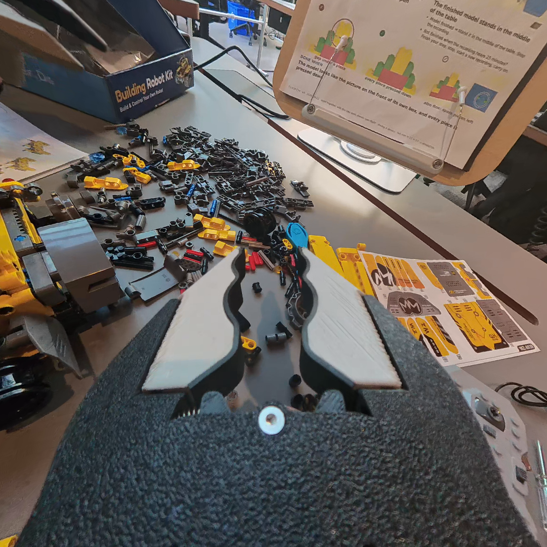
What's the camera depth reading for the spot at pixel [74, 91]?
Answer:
30.5 centimetres.
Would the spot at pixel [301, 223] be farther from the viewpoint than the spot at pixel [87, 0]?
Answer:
Nope.
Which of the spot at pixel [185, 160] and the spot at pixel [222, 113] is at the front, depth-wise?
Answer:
The spot at pixel [185, 160].
